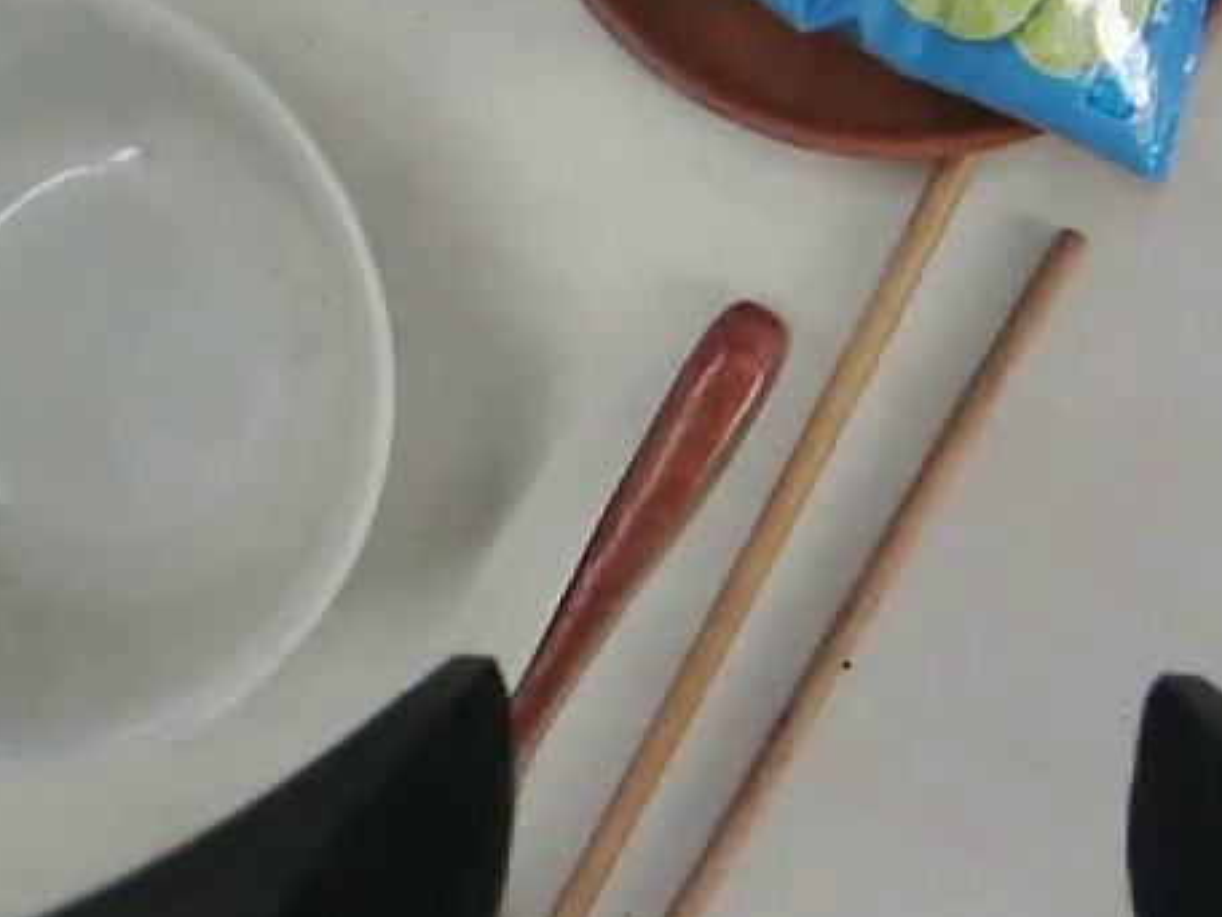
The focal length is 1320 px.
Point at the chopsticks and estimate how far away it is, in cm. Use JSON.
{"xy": [765, 542], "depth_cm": 26.2}
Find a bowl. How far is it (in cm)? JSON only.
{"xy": [124, 352], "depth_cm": 25.5}
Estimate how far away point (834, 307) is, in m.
0.259
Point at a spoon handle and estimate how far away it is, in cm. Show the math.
Pixel: (663, 497)
Endpoints: (605, 515), (665, 549)
Span in pixels = sqrt((665 - 605)**2 + (549 - 515)**2) = 69 px
Real span ~ 1.4 cm
Depth = focal length * real span / span in pixels = 1320 * 1.4 / 69 = 26.8 cm
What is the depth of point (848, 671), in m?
0.267
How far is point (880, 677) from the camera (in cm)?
26.7
